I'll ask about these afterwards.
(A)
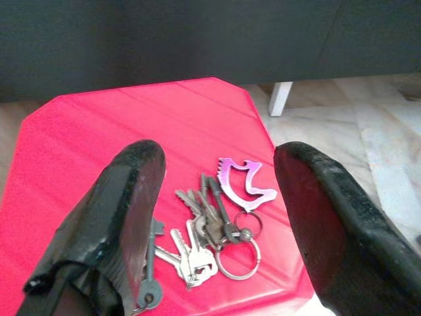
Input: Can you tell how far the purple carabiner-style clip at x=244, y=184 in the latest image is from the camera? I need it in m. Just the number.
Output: 0.242
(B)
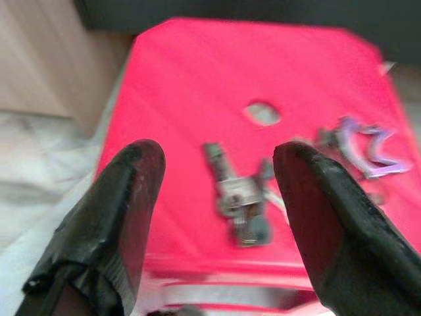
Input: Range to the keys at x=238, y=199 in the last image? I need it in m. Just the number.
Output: 0.183
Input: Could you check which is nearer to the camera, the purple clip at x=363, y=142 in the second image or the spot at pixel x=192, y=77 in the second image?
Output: purple clip at x=363, y=142 in the second image
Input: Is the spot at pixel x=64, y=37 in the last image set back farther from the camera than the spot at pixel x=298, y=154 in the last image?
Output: Yes.
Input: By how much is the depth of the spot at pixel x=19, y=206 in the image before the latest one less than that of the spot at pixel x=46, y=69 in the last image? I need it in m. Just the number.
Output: 0.295
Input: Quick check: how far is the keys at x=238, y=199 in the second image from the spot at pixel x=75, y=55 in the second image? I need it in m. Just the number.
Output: 0.584
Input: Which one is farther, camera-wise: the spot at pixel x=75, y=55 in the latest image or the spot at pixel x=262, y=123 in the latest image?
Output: spot at pixel x=75, y=55 in the latest image
